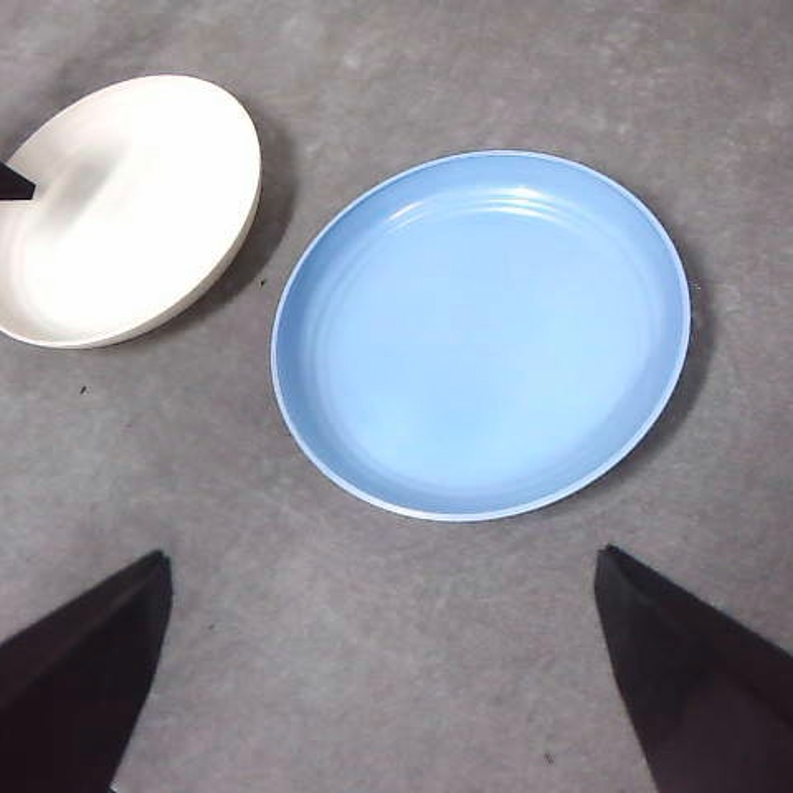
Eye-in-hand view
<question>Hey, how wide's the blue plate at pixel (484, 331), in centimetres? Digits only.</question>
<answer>19.8</answer>
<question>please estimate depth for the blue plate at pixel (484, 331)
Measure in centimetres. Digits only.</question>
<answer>37.4</answer>
